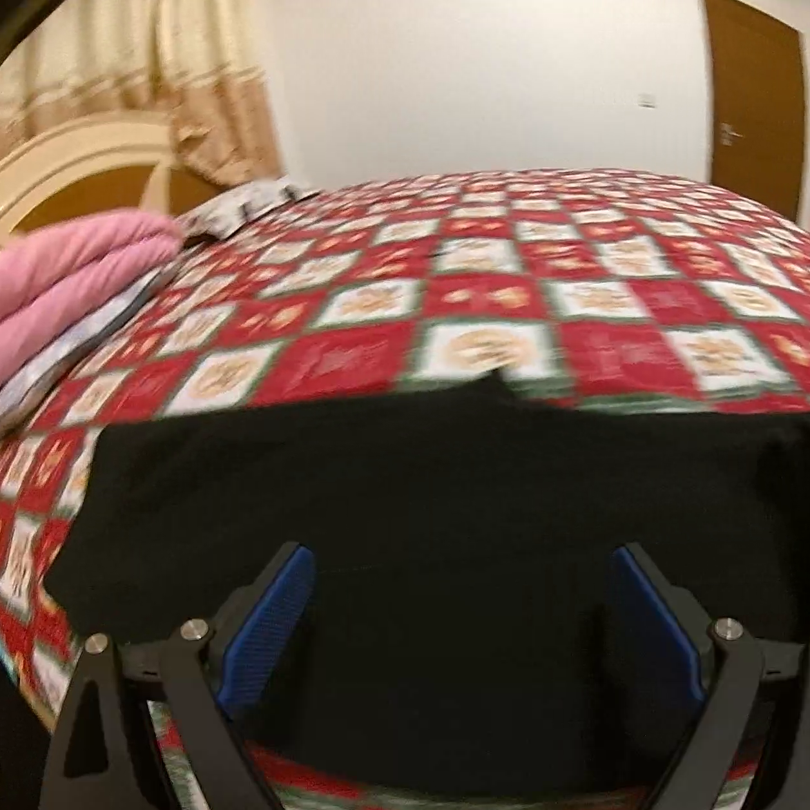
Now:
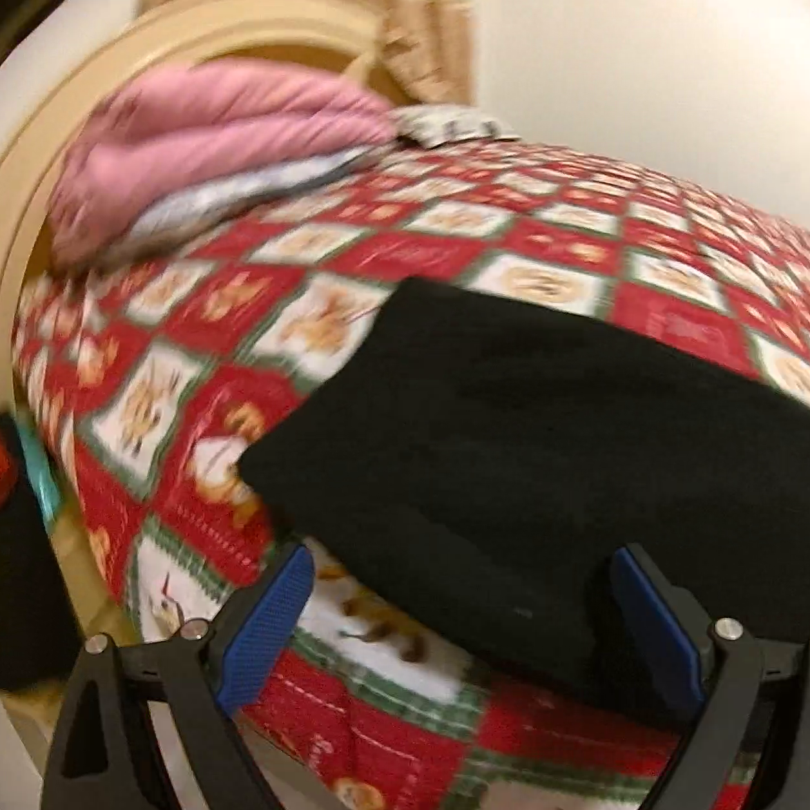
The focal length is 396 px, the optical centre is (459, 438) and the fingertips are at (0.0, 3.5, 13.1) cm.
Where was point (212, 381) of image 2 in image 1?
[43, 534]
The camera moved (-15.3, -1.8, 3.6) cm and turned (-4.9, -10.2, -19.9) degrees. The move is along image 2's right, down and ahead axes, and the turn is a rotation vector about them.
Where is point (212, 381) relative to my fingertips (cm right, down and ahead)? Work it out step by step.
Match in image 1: (43, 534)
Lens distortion: too large to triangulate
Depth ~ 18.1 cm
Right of the camera ~ -13.2 cm
Down from the camera ~ -3.0 cm
Offset = (right, down, depth) - fingertips = (-13.2, -3.0, 18.1) - (0.0, 3.5, 13.1) = (-13.2, -6.5, 5.0) cm
Between the fingers? no
